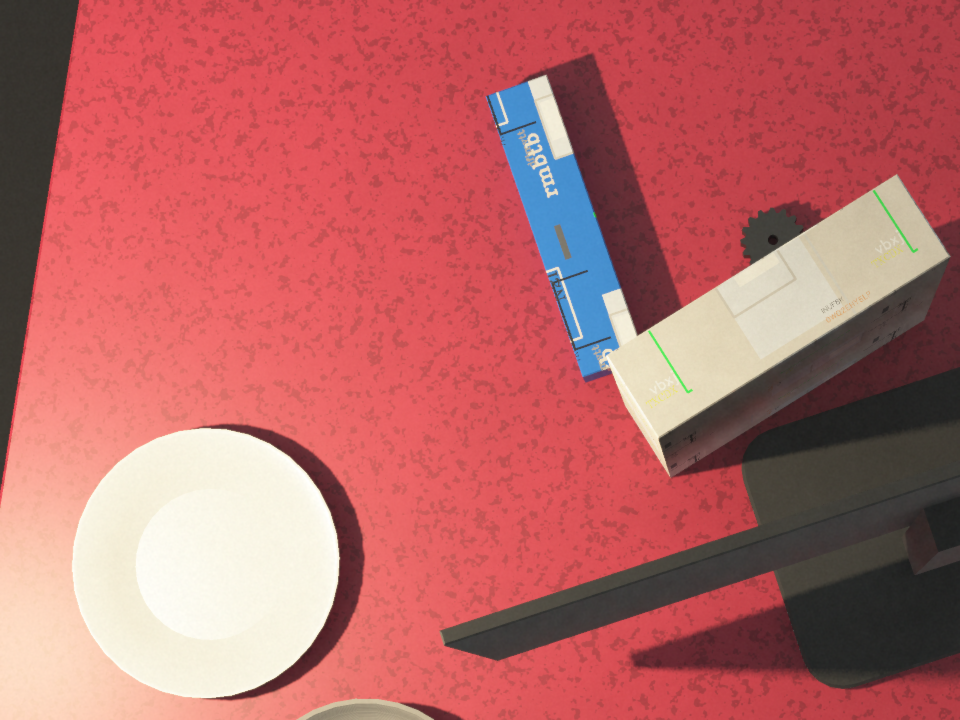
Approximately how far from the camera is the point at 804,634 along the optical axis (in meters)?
2.077

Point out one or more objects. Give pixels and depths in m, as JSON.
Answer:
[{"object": "plate", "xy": [205, 563], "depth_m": 2.118}]

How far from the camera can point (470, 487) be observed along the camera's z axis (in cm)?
211.4

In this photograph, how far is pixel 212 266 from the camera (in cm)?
214.4

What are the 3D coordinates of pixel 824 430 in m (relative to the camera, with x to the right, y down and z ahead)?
(0.217, 0.044, 2.090)

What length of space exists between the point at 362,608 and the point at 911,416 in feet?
1.208

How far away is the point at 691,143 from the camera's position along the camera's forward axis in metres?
2.127

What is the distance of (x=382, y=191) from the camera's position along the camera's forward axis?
214.0 cm

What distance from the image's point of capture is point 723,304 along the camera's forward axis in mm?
1828

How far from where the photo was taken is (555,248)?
209.1 cm

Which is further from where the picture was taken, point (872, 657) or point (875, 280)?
point (872, 657)

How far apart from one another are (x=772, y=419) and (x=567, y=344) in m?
0.139

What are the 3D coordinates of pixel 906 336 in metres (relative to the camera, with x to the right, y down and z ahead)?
(0.270, -0.015, 2.102)

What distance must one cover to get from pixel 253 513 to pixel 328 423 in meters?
0.075

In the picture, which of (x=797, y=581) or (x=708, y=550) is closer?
(x=708, y=550)

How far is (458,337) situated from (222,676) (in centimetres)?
26.3

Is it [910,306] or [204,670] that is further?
[204,670]

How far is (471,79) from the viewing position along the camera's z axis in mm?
2143
